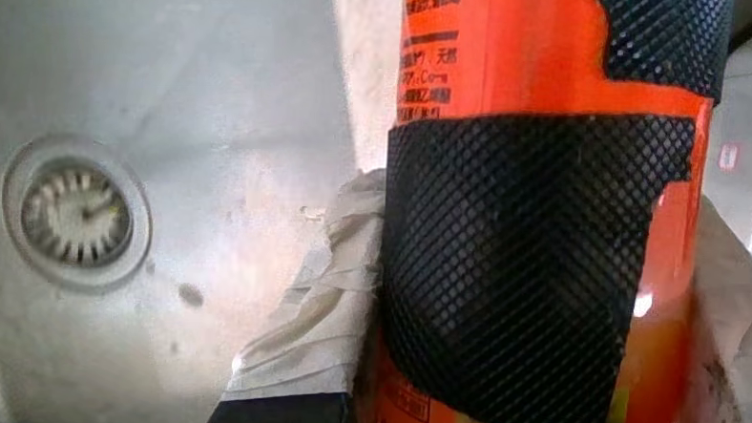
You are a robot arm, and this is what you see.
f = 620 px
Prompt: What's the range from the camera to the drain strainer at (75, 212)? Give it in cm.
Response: That's 45 cm.

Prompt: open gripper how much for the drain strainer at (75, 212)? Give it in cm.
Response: Just about 11 cm.

